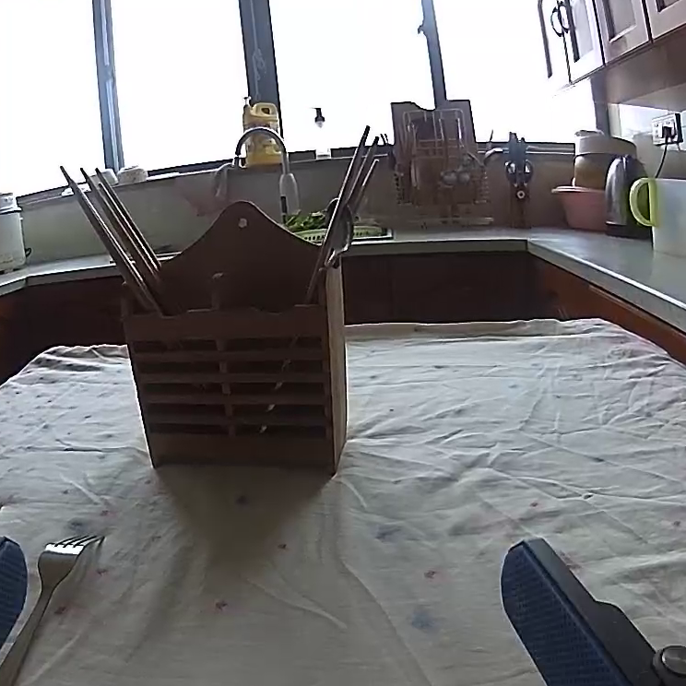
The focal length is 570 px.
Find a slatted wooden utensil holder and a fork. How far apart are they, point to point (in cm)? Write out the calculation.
Slatted wooden utensil holder: at (242, 372), depth ≈ 38.2 cm
Fork: at (63, 556), depth ≈ 28.8 cm
Gap across the image ≈ 13.9 cm
Depth gap = 38.2 − 28.8 = 9.4 cm
Total distance = √(gap across the image² + depth gap²) = √(13.9² + 9.4²) = 16.8 cm
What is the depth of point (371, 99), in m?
1.923
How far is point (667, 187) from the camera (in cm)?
90.5
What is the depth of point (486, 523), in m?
0.301
